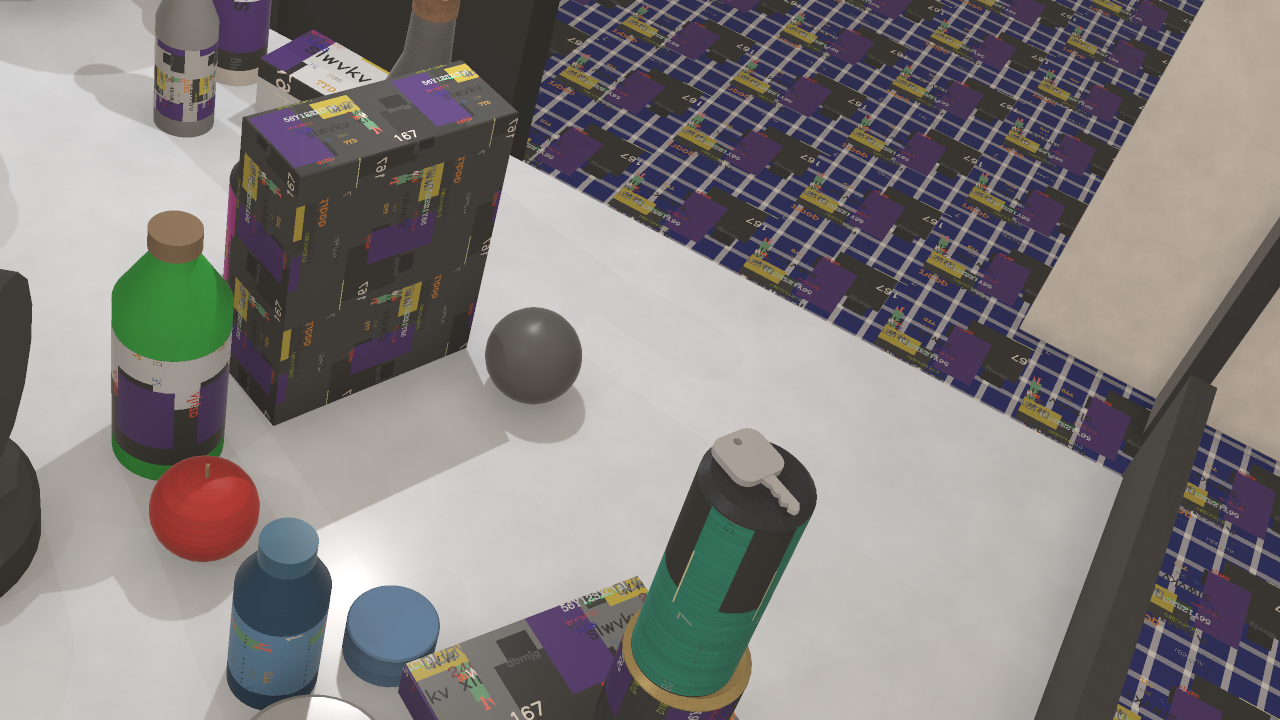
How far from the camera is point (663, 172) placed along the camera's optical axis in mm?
2665

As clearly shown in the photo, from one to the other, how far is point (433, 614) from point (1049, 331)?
6.204 feet

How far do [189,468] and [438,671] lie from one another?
0.19 m

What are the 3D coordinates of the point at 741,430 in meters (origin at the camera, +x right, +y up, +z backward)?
(0.044, -0.031, -0.655)

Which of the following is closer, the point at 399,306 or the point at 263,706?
the point at 263,706

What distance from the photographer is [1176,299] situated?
2.42 metres

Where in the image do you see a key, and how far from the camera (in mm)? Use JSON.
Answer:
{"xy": [753, 463], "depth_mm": 642}

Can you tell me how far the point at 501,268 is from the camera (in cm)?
113.7

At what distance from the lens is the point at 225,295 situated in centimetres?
86.1

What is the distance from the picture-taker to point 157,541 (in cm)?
88.8

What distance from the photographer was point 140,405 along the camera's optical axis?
2.873 feet

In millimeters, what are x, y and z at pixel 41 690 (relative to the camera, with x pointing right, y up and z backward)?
(-321, -177, -803)

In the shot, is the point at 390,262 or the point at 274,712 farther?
the point at 390,262

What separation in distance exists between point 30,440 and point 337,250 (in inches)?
8.87

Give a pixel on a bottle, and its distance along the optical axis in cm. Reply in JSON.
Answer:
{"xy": [169, 351], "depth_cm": 84.4}

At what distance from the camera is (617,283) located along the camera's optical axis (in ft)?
3.79

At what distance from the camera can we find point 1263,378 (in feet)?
7.95

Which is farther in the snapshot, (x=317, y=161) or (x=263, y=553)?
(x=317, y=161)

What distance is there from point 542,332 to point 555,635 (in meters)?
0.22
